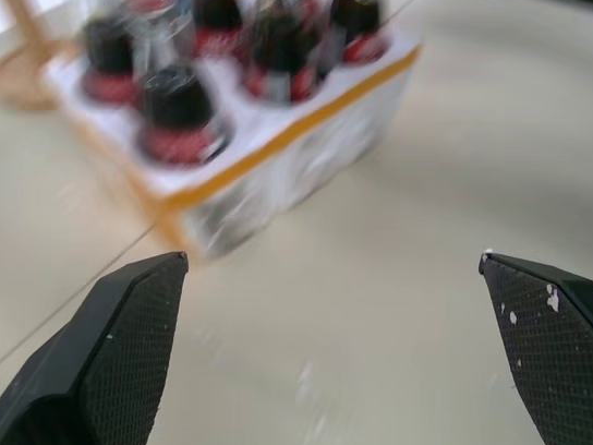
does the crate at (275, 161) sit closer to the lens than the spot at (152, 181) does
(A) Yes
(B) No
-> B
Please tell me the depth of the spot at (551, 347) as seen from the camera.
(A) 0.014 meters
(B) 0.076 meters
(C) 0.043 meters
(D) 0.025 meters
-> B
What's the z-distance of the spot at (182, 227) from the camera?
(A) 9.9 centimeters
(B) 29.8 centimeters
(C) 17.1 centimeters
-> B
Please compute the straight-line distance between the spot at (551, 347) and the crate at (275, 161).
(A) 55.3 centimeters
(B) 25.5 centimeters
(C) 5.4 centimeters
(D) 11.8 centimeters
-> B
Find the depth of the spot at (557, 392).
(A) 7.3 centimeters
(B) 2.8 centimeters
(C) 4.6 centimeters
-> A
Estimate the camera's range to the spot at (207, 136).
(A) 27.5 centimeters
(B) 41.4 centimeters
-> A
